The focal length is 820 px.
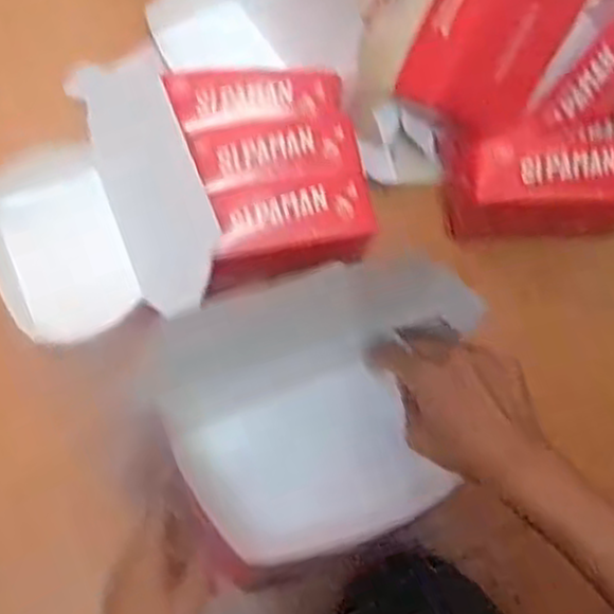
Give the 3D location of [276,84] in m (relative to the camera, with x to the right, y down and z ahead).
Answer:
(-0.028, -0.209, 0.766)

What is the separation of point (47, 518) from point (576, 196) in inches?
23.05

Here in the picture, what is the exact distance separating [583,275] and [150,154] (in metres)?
0.481

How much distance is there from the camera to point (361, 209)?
0.755 m

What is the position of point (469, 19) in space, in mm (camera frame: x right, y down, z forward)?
(152, -269, 766)

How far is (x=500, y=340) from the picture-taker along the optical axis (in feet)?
3.029

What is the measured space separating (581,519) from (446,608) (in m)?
0.290

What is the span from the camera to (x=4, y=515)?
788 millimetres

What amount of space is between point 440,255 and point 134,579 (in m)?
0.491

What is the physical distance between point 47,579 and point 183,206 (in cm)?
37.9

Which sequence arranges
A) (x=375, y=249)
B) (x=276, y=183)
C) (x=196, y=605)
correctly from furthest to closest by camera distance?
(x=375, y=249)
(x=276, y=183)
(x=196, y=605)

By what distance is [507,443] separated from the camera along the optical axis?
1.774 ft

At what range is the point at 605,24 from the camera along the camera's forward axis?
760 millimetres

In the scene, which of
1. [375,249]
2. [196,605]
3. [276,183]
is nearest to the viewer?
[196,605]

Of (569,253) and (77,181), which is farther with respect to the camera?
(569,253)

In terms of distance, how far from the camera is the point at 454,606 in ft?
2.502

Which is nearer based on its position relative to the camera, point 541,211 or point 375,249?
point 541,211

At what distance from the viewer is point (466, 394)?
1.809 feet

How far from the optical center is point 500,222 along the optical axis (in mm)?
800

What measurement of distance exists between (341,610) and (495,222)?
0.397m

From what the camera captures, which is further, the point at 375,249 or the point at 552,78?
the point at 375,249

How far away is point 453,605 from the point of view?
0.763 meters

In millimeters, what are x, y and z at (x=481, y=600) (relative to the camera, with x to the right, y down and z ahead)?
(156, 263, 755)
